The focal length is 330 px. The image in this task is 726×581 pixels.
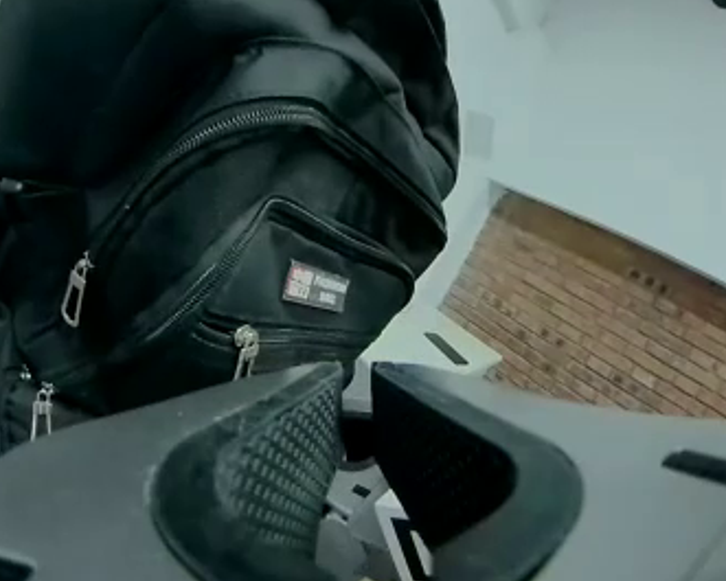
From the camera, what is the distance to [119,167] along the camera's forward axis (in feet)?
0.349

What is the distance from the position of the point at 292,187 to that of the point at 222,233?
6.4cm

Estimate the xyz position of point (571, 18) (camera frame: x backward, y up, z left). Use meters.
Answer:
(-1.165, 1.319, -1.112)

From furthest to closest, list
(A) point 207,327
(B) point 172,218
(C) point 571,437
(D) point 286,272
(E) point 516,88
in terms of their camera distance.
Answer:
(E) point 516,88 → (D) point 286,272 → (A) point 207,327 → (B) point 172,218 → (C) point 571,437

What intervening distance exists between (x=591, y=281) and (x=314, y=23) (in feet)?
5.120

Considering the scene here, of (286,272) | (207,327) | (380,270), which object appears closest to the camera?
(207,327)

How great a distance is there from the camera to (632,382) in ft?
3.885

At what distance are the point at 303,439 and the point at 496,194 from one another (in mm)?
1680

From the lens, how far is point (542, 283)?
1.426m

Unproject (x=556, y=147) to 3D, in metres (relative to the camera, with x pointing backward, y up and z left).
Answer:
(-1.267, 0.595, -0.875)

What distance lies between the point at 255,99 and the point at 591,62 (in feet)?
5.941

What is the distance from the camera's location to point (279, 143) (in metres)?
0.117

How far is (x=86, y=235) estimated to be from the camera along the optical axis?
0.120m

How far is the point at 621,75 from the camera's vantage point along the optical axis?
1065 mm

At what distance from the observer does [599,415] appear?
73mm

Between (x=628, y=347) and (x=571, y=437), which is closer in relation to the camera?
(x=571, y=437)

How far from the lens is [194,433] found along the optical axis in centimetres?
7.0

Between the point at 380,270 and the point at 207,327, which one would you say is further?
the point at 380,270

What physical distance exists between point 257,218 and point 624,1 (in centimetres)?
209.6

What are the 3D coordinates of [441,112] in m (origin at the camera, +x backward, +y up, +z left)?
(-0.240, 0.142, -0.067)

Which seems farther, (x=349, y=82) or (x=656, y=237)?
(x=656, y=237)

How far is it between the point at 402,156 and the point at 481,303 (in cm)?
149.1

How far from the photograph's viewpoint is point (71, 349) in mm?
150
